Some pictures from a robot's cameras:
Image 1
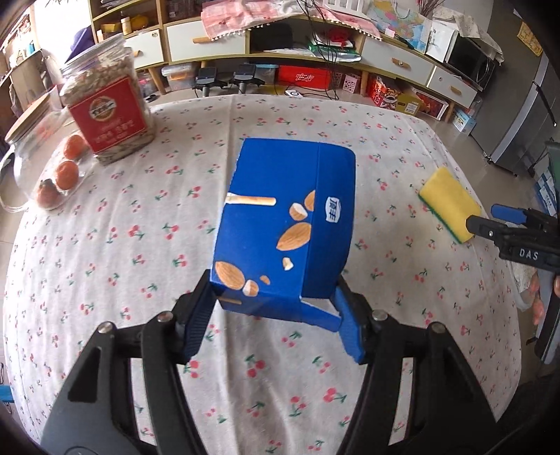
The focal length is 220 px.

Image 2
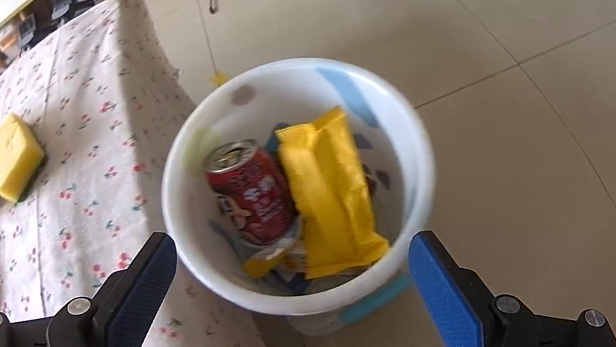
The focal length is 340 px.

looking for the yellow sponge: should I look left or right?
left
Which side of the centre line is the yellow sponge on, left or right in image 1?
right
